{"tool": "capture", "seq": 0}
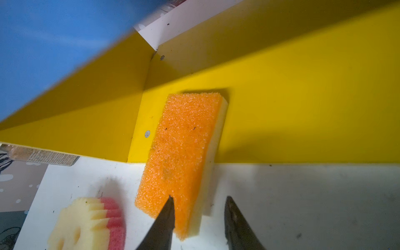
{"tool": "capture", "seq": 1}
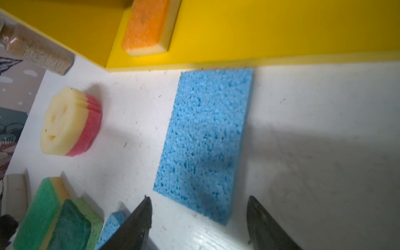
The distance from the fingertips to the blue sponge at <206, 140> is 4.9 cm.
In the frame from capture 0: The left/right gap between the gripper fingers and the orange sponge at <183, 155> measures 1.3 cm left.
